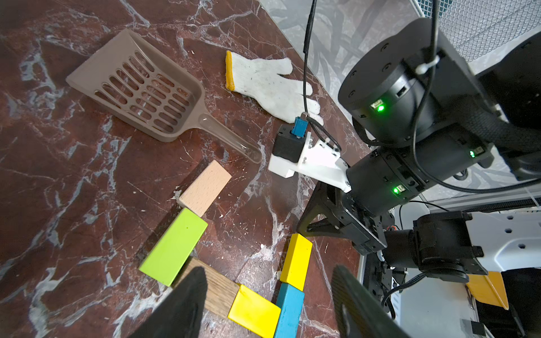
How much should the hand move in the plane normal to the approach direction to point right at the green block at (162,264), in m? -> Left by 0.095 m / down by 0.060 m.
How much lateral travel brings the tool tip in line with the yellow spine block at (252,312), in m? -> Left by 0.018 m.
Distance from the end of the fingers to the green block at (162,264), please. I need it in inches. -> ~4.9 in.
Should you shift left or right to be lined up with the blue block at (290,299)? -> Right.
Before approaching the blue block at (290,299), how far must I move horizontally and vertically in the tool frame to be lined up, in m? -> Right by 0.026 m / down by 0.151 m.
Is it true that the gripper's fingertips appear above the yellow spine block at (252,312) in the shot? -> Yes.
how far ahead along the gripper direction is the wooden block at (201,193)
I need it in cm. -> ~11.2 cm.
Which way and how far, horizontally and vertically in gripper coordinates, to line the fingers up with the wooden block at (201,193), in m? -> Left by 0.074 m / down by 0.029 m.
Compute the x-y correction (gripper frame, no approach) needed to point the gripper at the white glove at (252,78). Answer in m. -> Left by 0.028 m / up by 0.071 m.
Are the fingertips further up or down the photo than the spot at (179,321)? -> Up.
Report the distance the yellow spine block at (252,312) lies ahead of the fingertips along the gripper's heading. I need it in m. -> ~0.052 m.
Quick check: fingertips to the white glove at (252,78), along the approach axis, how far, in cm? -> ~28.5 cm.
